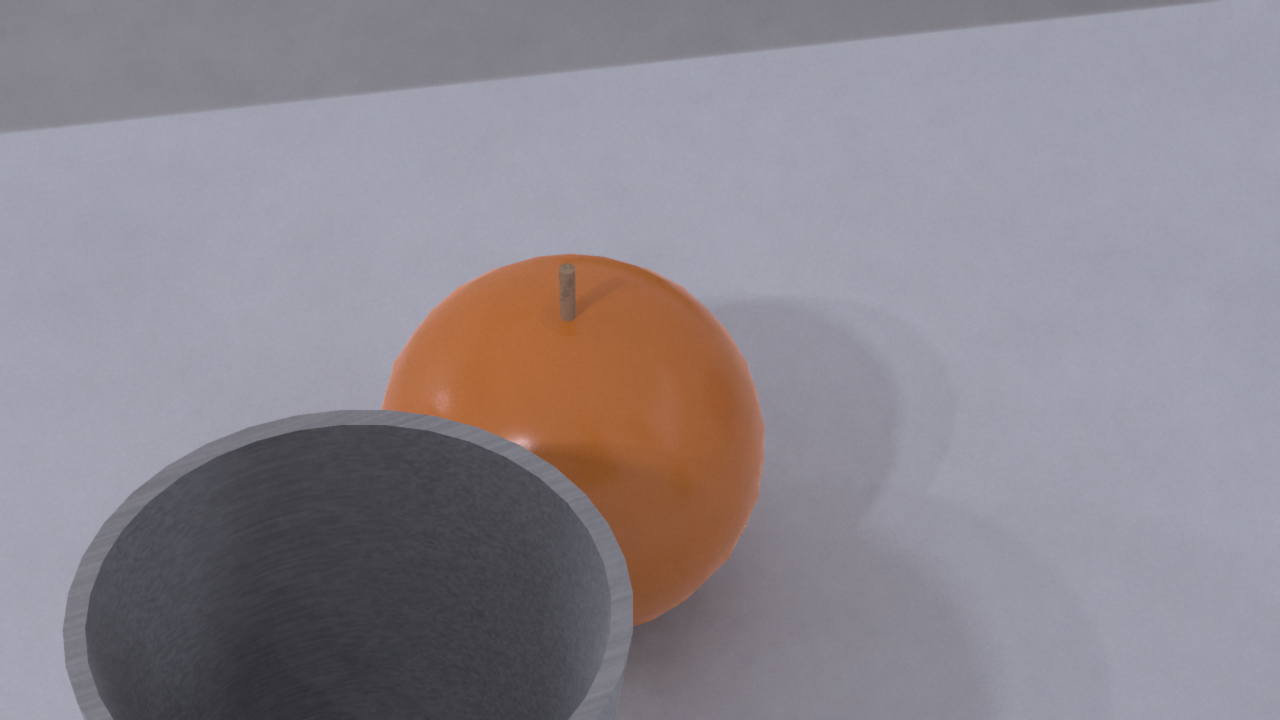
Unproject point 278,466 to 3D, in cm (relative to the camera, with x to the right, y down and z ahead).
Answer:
(-5.1, 1.5, 53.5)

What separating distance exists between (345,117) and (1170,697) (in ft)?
0.657

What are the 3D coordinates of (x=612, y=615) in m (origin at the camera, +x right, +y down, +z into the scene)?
(-0.004, 0.034, 0.508)

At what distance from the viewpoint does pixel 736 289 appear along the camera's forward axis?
0.676 meters

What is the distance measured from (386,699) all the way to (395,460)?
4.6 cm

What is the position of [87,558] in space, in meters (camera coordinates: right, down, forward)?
(-0.075, 0.027, 0.515)

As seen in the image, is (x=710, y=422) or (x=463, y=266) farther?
(x=463, y=266)

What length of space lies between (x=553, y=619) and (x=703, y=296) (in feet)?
0.487

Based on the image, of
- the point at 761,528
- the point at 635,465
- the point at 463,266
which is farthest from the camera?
the point at 463,266

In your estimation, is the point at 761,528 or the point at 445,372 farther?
the point at 761,528

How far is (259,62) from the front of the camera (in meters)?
1.682

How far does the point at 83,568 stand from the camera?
0.514m

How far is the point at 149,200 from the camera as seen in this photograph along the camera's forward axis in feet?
2.274

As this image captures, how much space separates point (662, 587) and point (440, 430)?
7.2 cm

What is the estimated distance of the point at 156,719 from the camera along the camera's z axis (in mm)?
537

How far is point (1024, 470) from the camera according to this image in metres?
0.644

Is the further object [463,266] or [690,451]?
[463,266]

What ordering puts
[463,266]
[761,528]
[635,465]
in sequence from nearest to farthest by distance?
[635,465]
[761,528]
[463,266]

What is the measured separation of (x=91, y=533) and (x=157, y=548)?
0.109 meters

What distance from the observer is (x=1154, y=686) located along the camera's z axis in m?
0.609

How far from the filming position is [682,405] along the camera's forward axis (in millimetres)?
584

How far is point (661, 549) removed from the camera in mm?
586

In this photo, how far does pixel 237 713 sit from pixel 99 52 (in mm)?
1162
